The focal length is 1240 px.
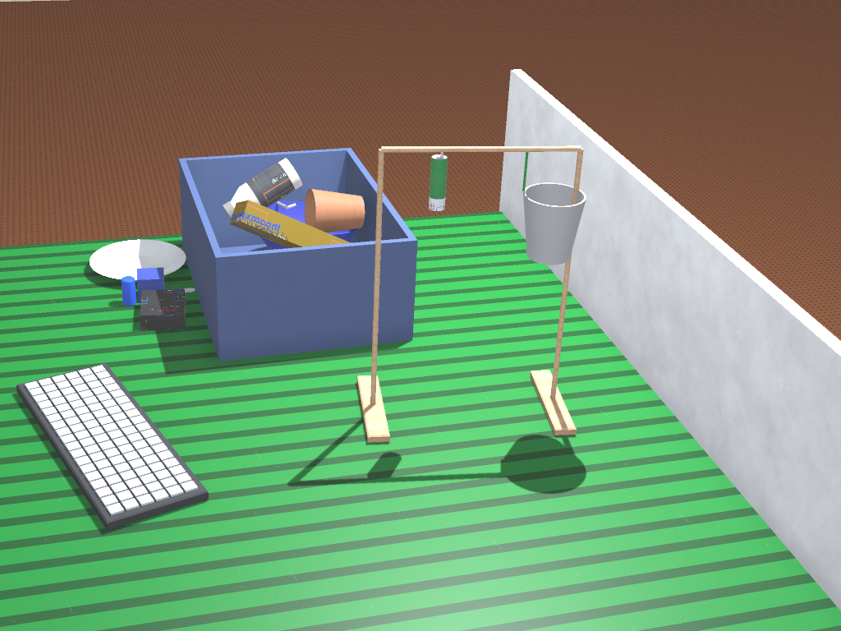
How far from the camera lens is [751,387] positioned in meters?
1.549

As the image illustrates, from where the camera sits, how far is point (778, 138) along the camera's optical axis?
15.686ft

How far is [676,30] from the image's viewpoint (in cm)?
616.1

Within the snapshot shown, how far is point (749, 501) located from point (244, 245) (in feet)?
3.341

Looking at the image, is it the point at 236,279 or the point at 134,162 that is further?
the point at 134,162

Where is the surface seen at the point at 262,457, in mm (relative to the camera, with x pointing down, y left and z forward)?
(186, 207, 1620)

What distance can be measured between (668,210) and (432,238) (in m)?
0.628

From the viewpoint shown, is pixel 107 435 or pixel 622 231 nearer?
pixel 107 435

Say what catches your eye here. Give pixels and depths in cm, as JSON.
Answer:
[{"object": "bottle", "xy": [267, 186], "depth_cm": 201.0}, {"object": "box", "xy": [278, 227], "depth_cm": 187.7}]

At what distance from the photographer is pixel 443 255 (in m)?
2.197

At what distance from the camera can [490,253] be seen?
7.267 ft

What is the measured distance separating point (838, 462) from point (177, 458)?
804 mm

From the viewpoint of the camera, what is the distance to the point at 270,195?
2.016 metres

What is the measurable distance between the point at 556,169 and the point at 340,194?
0.372 meters

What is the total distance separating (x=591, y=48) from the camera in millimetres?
5794

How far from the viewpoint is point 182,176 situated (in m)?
2.055

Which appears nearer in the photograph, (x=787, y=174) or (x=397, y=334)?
(x=397, y=334)

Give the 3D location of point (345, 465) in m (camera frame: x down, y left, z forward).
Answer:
(0.195, 0.098, 1.612)
